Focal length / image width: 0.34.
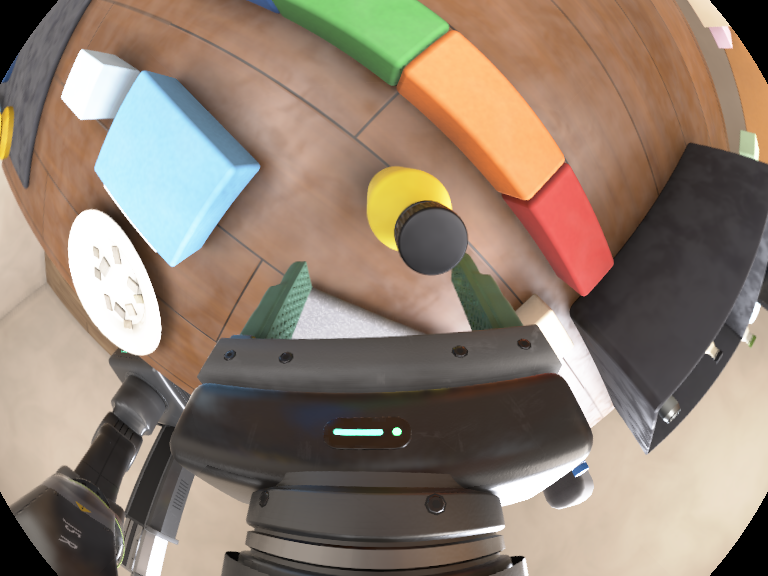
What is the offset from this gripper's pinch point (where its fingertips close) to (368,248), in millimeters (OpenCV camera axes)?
(-11, -24, 72)

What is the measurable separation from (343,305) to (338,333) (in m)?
0.03

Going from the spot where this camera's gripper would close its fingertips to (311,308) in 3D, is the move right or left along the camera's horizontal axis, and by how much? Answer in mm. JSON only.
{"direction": "left", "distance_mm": 66}

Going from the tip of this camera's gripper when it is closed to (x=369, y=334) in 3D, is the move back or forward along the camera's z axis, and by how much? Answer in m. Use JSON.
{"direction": "forward", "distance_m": 0.094}

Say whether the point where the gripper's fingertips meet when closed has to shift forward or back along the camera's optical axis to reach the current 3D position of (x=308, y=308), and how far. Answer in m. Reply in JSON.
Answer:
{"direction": "forward", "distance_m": 0.076}

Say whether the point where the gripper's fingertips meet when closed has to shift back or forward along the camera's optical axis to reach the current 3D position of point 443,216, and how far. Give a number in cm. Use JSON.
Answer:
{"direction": "back", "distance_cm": 7.8}

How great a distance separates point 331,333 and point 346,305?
0.111 ft

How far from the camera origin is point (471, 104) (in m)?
0.13

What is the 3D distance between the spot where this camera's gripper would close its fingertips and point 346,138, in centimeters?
11.7

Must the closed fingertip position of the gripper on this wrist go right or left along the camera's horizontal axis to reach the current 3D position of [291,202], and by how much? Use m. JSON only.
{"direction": "left", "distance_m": 0.078}

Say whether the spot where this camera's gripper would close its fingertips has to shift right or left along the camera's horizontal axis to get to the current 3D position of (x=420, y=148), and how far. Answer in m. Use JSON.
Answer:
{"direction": "right", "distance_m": 0.033}

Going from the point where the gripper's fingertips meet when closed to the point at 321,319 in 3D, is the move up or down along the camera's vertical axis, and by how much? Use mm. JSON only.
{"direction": "down", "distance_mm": 42}

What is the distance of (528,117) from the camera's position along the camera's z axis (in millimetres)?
137

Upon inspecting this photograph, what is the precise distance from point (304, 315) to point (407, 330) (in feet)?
0.34

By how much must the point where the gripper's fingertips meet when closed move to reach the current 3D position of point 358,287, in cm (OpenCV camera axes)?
(-2.2, 1.1, 8.9)

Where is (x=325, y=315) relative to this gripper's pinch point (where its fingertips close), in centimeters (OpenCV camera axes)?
(-5.3, 3.7, 8.1)

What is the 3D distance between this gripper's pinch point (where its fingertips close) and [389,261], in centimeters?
8.0

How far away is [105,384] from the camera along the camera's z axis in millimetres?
1068

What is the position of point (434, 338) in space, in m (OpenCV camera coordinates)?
(0.015, 0.015, 0.076)

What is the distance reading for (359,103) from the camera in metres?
0.17
